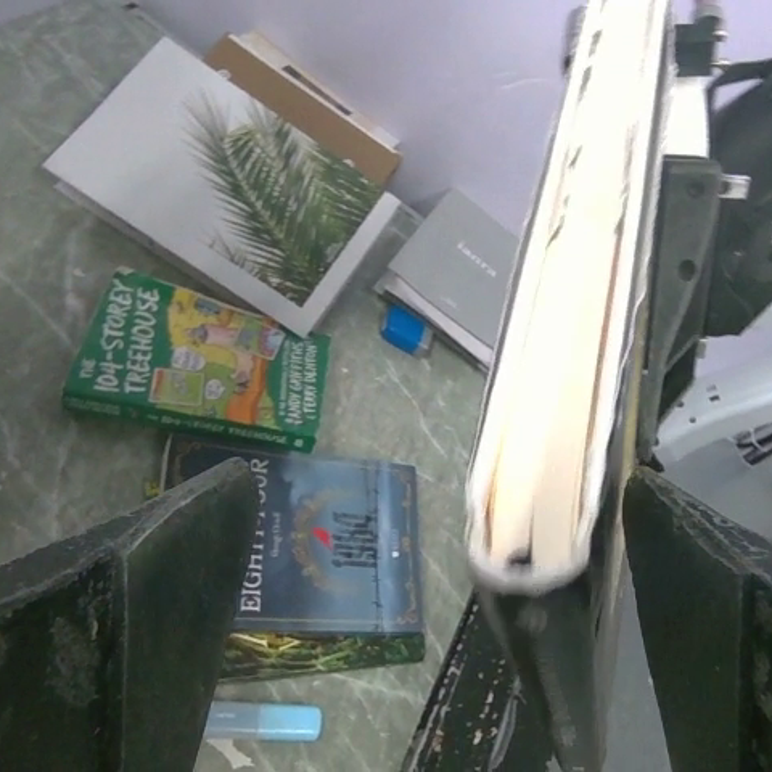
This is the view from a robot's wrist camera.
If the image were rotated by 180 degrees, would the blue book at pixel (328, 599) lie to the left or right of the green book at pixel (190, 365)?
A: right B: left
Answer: B
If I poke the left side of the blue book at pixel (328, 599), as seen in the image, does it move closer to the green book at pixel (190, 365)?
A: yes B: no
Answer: B
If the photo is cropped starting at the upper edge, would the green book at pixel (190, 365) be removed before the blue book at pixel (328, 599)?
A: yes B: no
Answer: A
